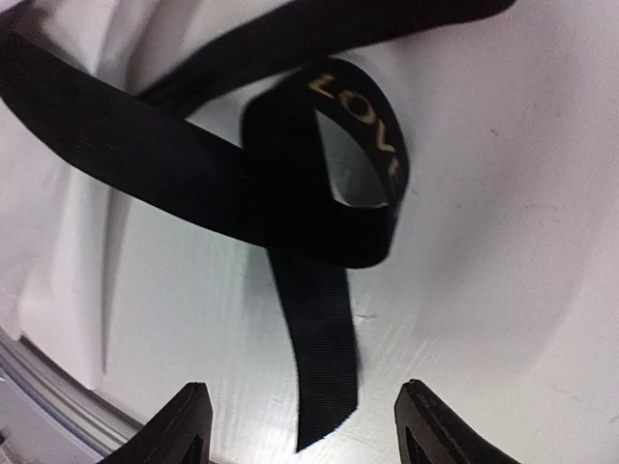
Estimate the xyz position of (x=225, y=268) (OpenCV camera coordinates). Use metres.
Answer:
(-0.029, 0.013, 0.123)

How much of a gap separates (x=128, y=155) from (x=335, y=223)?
0.064m

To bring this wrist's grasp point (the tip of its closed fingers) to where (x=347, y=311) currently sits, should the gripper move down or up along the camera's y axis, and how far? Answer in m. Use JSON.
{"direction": "up", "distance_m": 0.023}

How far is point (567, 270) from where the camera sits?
8.9 centimetres

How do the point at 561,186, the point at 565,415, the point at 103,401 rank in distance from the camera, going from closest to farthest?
the point at 561,186
the point at 565,415
the point at 103,401

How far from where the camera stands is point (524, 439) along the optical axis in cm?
11.4

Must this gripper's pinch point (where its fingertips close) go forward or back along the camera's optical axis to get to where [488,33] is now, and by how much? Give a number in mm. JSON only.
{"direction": "back", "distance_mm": 19}

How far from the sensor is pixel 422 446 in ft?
0.250

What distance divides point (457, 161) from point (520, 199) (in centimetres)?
2.4

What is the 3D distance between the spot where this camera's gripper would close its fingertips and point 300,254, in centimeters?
4.5

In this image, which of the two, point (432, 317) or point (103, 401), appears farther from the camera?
point (103, 401)

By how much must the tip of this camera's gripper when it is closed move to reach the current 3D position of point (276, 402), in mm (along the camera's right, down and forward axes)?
(-14, 27, 46)

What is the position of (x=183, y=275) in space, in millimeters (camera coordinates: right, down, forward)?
(-49, 18, 130)

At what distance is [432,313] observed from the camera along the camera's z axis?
0.351 ft

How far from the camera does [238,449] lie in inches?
6.40

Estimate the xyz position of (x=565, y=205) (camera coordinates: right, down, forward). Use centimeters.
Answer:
(8.4, -0.9, 8.4)

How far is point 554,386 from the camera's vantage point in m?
0.102

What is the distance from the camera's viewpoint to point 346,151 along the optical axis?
9.8 centimetres

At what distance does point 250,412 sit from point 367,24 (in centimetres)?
16.8

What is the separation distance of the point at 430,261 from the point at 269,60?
8.1 cm

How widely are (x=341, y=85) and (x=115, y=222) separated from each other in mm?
110

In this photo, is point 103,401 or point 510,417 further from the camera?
point 103,401

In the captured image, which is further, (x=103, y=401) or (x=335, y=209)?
(x=103, y=401)

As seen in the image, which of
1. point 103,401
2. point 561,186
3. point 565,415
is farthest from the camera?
point 103,401

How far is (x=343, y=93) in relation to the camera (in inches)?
3.39

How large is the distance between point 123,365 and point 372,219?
164 mm

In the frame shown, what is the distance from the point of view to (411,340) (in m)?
0.112
